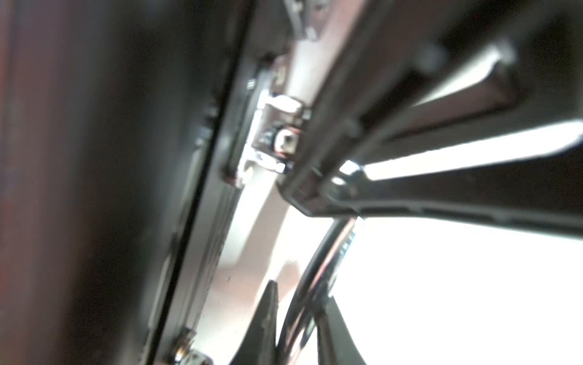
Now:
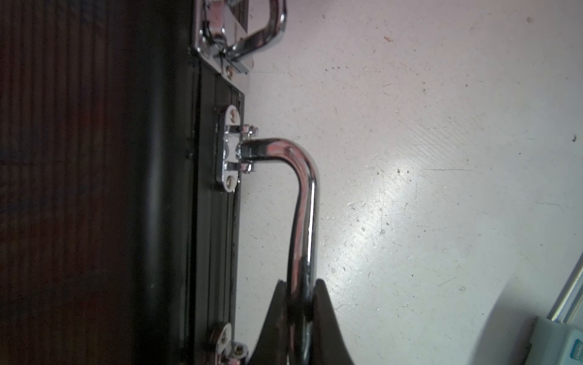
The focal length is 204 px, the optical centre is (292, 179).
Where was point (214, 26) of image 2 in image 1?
moved
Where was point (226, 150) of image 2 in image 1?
moved
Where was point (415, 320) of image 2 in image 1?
out of view
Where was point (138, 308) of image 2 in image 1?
moved
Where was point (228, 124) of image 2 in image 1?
moved
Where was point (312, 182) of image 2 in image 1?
moved
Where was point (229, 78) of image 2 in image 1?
moved
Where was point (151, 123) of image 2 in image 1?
moved
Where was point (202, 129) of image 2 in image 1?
moved
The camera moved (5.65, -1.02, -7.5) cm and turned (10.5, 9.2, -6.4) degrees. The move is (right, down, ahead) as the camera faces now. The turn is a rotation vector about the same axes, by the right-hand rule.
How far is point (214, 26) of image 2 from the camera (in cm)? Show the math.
In image 1: it moved, so can't triangulate
Depth ≈ 7.5 cm
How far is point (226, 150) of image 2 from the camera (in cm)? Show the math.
In image 1: it moved, so can't triangulate
Depth ≈ 8.8 cm
